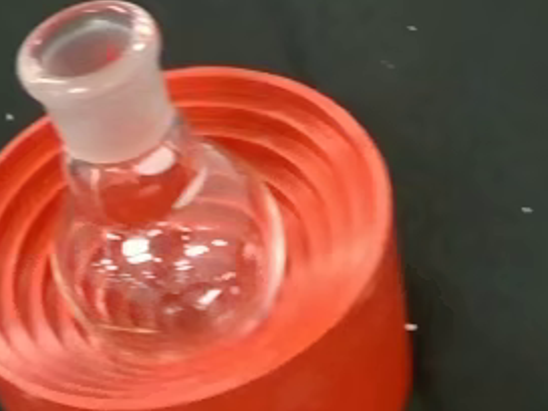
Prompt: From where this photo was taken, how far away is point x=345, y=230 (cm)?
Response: 25.2

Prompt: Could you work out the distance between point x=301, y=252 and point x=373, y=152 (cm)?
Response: 2.6

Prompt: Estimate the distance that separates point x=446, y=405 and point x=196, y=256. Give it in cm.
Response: 6.8

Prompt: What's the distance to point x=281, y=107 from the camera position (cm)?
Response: 27.6

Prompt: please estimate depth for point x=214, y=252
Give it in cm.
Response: 24.5

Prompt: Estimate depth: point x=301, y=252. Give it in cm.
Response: 25.6

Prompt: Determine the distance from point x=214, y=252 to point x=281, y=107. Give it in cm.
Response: 4.6

